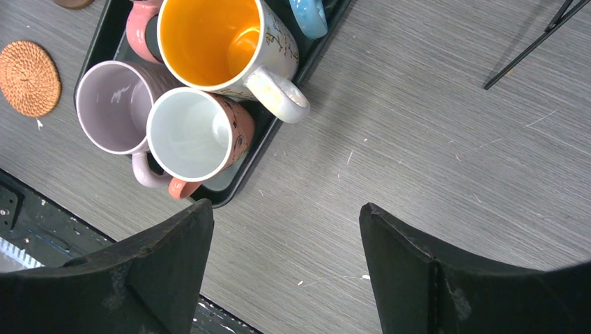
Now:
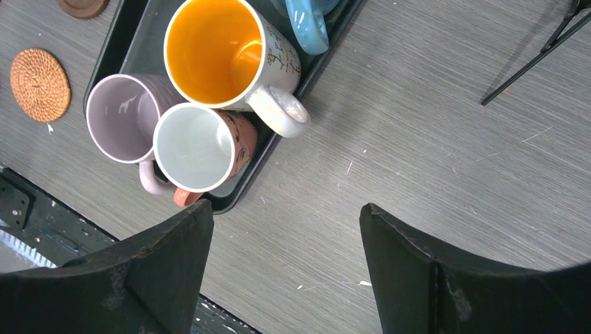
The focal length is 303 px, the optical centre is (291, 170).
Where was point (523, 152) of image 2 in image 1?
[527, 136]
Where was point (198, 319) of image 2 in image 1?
[195, 320]
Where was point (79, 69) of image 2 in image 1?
[69, 61]
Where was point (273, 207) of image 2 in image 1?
[272, 200]
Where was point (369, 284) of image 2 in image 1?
[370, 280]
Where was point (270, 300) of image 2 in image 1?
[269, 298]
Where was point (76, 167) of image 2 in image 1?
[67, 163]
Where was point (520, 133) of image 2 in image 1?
[524, 118]
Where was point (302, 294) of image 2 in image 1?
[302, 290]
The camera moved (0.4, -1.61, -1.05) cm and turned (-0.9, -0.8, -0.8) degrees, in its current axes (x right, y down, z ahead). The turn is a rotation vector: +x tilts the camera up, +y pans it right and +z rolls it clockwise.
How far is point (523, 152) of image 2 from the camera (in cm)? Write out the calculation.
Match in image 1: (527, 136)
Lens distortion: small
Corrected for the turn = (527, 136) rotated by (0.9, 0.8, 0.8) degrees = (535, 134)
Shift in y = 134 - 152 = -18 px
Pixels from centre = 134 - 170 = -36 px
Depth = (focal length * move down - pixels from centre * move ahead) / shift = (303 * (-1.61) - (-36) * (-1.05)) / (-18) = (-487.83 - 37.8) / (-18) = -525.63 / (-18) = 29.2 cm
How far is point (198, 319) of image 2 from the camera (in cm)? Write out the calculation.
Match in image 1: (195, 320)
Lens distortion: small
Corrected for the turn = (195, 320) rotated by (0.9, 0.8, 0.8) degrees = (198, 312)
Shift in y = 312 - 319 = -7 px, too small to triangulate
Depth by eye: about 44.1 cm
